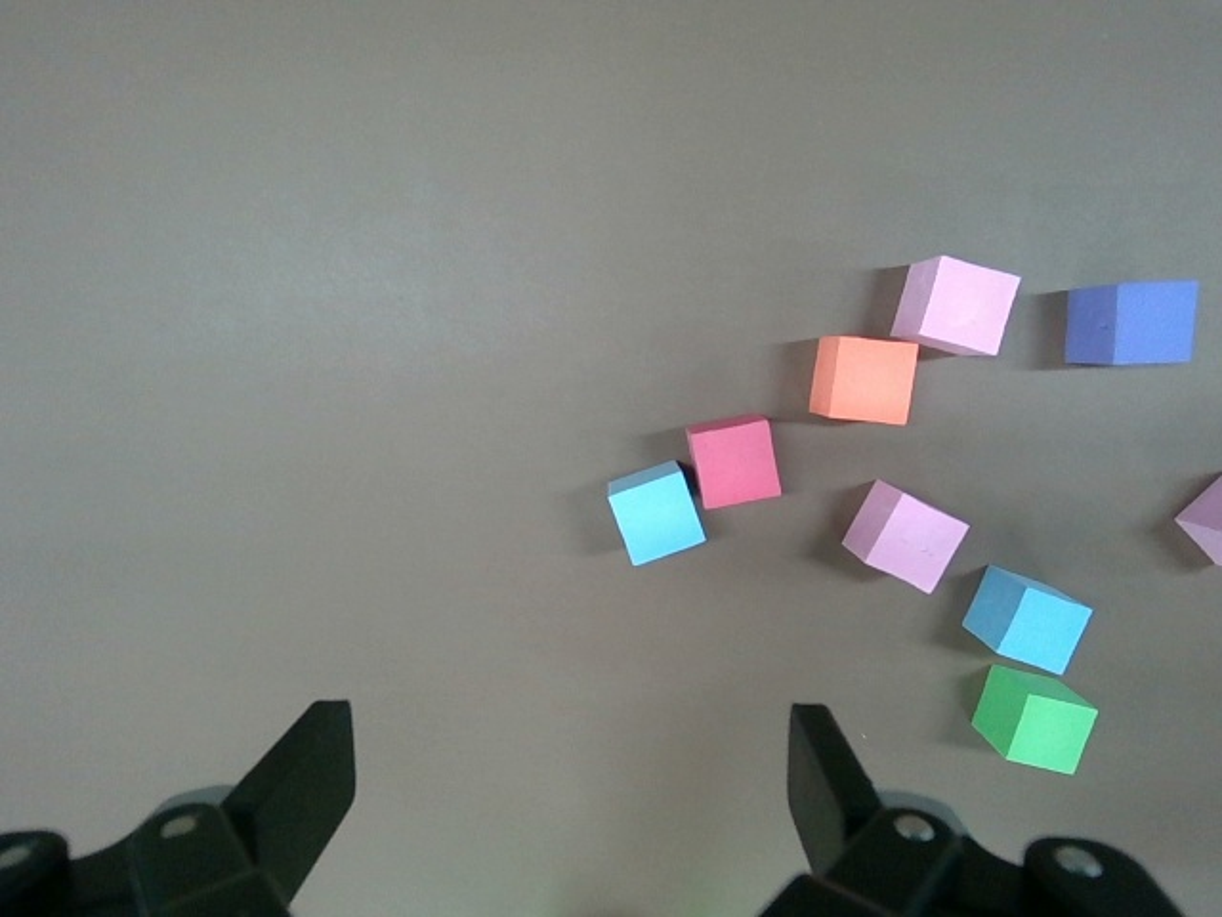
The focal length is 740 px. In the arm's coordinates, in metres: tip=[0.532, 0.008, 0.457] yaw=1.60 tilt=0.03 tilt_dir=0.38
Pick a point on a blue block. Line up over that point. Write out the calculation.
Blue block: at (652, 501)
Going straight down, the gripper lands at: (599, 476)
Error right in the image ~ 0.041 m
Error up in the image ~ -0.013 m
Image right, in the arm's axes = (cos(yaw), sin(yaw)) = (cos(1.60), sin(1.60)) = (-0.029, 1.000)
Image up, in the arm's axes = (-sin(yaw), cos(yaw)) = (-1.000, -0.029)
Move = error right * image right + error up * image up = 0.041 * (-0.029, 1.000) + (-0.013) * (-1.000, -0.029) = (0.012, 0.041) m
Target = tip + move = (0.532, 0.008) + (0.012, 0.041) = (0.544, 0.049) m
Distance to move = sqrt(0.012**2 + 0.041**2) = 0.043 m
Lined up to begin with (within 0.02 m)? 0.043 >= 0.02, so no
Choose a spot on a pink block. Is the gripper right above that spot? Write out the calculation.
Pink block: at (732, 449)
Going straight down, the gripper lands at: (599, 476)
Error right in the image ~ 0.103 m
Error up in the image ~ 0.025 m
Image right, in the arm's axes = (cos(yaw), sin(yaw)) = (cos(1.60), sin(1.60)) = (-0.029, 1.000)
Image up, in the arm's axes = (-sin(yaw), cos(yaw)) = (-1.000, -0.029)
Move = error right * image right + error up * image up = 0.103 * (-0.029, 1.000) + 0.025 * (-1.000, -0.029) = (-0.028, 0.102) m
Target = tip + move = (0.532, 0.008) + (-0.028, 0.102) = (0.504, 0.110) m
Distance to move = sqrt((-0.028)**2 + 0.102**2) = 0.106 m
Lined up (within 0.02 m)? 0.106 >= 0.02, so no
